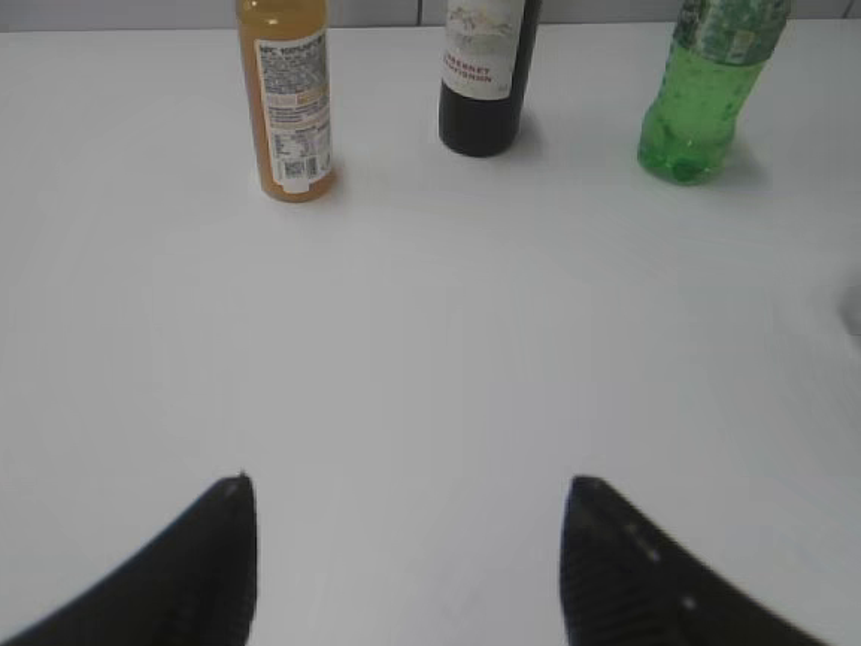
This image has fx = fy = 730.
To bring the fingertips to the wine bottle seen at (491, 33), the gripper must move 5.6 cm right, 8.9 cm up and 39.8 cm forward.
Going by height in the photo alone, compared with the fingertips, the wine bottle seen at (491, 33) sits higher.
